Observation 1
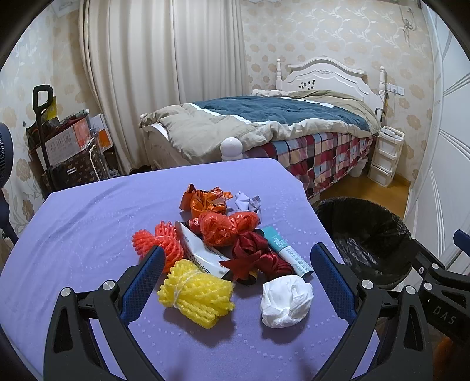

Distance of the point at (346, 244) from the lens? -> Roughly 42.1 cm
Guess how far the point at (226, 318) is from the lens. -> Roughly 14.9 cm
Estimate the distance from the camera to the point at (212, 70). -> Roughly 185.1 cm
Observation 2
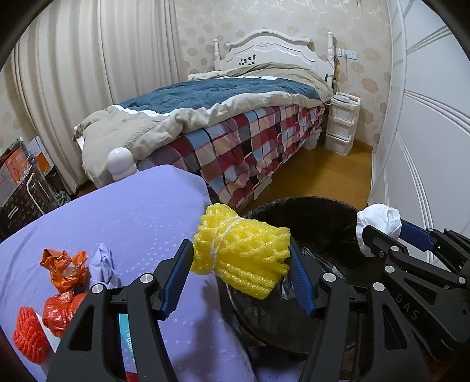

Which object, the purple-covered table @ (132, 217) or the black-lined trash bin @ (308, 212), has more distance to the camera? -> The black-lined trash bin
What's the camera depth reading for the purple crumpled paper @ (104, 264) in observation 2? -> Roughly 13.3 cm
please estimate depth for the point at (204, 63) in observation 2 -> Roughly 201.6 cm
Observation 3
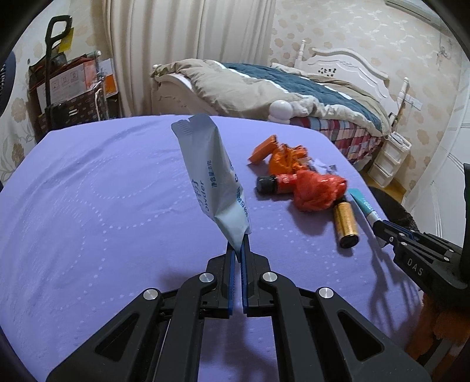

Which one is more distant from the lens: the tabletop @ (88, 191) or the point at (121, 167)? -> The point at (121, 167)
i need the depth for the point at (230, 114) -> Roughly 47.4 cm
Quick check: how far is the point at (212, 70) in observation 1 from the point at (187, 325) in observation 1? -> Roughly 244.3 cm
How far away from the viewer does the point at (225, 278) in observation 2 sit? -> Roughly 10.3 cm
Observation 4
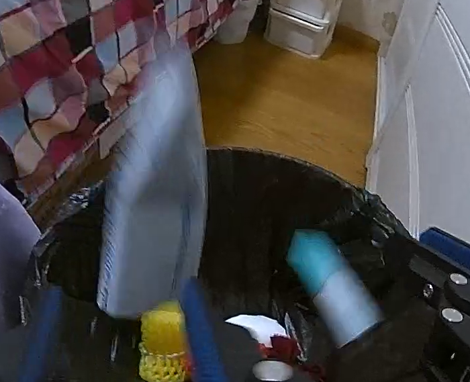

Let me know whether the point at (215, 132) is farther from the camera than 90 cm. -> Yes
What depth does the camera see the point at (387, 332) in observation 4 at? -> Roughly 28.8 cm
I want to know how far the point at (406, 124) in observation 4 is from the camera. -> Roughly 95.4 cm
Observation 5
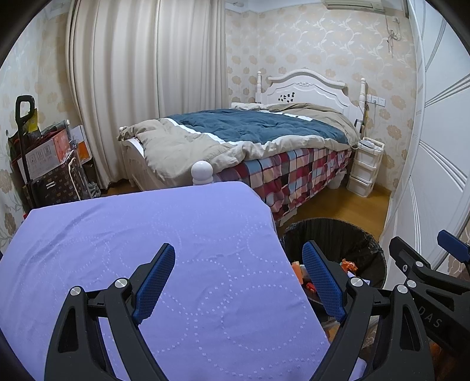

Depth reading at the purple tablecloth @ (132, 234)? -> Roughly 29.7 cm
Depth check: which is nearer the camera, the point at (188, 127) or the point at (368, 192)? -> The point at (188, 127)
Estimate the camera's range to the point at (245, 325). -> Roughly 16.4 cm
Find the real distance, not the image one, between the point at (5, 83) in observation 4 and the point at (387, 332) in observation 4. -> Roughly 50.7 cm
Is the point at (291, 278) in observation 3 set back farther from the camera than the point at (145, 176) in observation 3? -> No
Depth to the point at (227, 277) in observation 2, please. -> Roughly 10.2 cm
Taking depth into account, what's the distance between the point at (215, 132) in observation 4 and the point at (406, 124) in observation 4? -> Roughly 57.4 cm
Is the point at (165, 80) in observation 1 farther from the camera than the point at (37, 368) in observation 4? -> Yes
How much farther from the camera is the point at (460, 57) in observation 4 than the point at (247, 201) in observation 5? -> 27.6 cm
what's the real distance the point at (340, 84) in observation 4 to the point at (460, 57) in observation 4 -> Roughly 99.2 cm
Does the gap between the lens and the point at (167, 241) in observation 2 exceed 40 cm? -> No
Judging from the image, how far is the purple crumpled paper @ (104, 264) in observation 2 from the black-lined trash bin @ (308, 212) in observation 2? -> Roughly 33.1 cm
